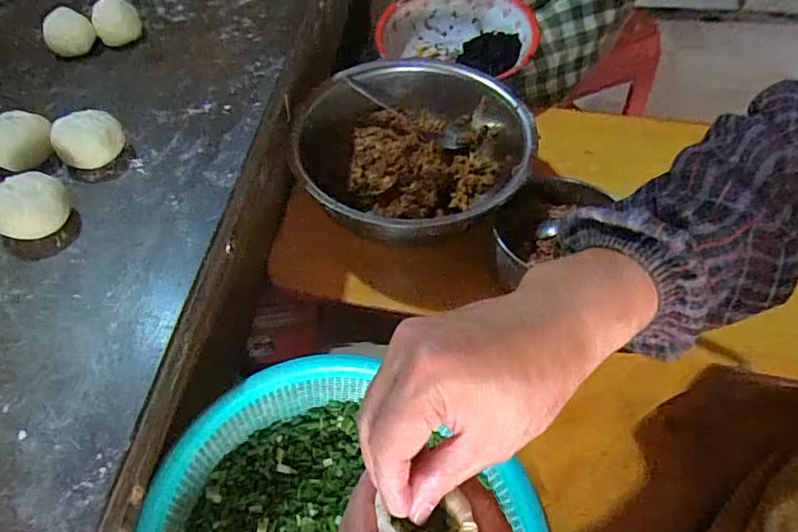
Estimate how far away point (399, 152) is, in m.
0.60
